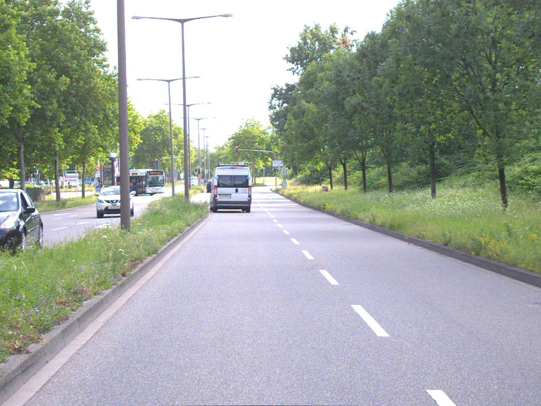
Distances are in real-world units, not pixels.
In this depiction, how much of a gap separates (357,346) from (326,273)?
8.87 meters

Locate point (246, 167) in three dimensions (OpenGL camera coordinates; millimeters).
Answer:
(-1280, 1869, -62480)

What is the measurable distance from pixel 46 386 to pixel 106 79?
6977 cm

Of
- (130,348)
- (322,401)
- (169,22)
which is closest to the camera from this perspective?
(322,401)

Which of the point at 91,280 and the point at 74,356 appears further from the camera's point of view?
the point at 91,280

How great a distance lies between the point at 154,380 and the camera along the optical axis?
9.11 m

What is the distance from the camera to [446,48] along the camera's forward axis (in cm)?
4168

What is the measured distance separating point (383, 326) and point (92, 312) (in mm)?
3126

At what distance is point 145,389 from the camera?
28.4 ft

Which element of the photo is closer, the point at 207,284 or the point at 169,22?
the point at 207,284

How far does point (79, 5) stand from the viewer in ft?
256

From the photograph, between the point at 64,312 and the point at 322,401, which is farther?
the point at 64,312

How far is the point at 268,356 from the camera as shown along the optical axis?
1036 centimetres

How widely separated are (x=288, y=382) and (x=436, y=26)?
2966 cm

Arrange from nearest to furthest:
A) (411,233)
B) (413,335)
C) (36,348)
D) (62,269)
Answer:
(36,348), (413,335), (62,269), (411,233)

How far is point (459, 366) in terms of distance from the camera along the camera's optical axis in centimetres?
985

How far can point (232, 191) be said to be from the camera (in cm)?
6241

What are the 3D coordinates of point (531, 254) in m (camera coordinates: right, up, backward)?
(4.35, -0.85, -19.35)

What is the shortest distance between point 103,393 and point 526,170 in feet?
130

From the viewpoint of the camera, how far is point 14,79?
2089 inches

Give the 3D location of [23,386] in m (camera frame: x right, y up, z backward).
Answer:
(-1.79, -1.32, -8.38)

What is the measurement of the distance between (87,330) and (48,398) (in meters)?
3.39

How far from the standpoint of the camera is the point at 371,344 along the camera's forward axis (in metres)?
11.2
